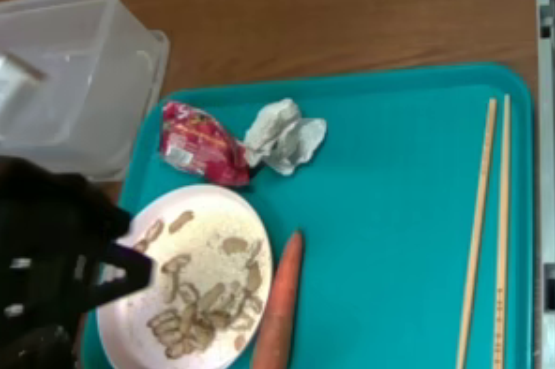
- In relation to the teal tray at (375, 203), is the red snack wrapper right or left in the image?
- left
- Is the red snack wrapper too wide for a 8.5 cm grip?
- no
